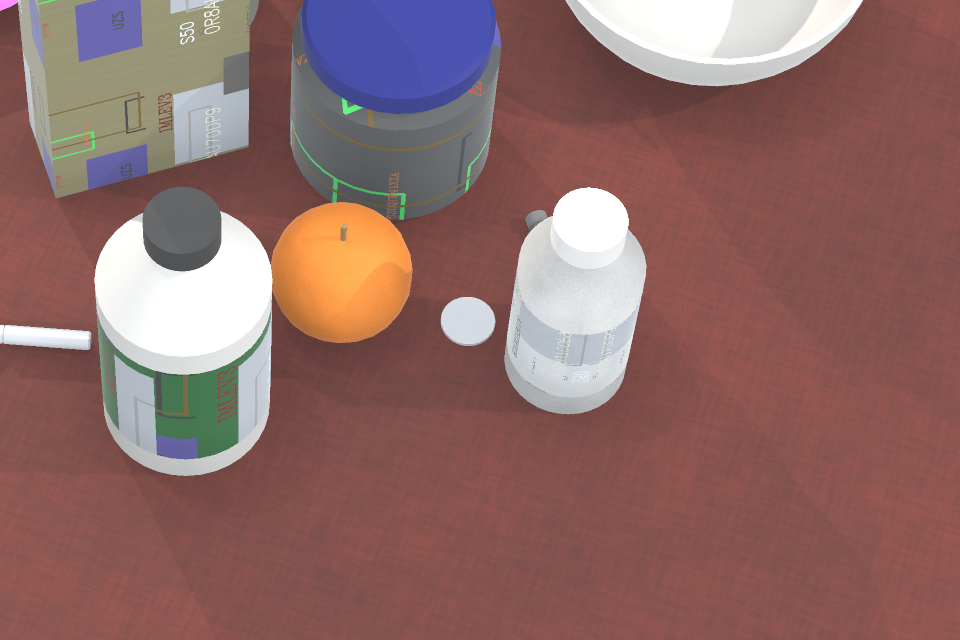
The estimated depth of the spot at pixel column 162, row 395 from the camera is 1.28 m.
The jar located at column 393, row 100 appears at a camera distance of 1.32 m.
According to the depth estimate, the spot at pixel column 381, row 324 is 1.35 m from the camera.
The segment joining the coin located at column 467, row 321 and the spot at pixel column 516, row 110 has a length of 0.11 m.
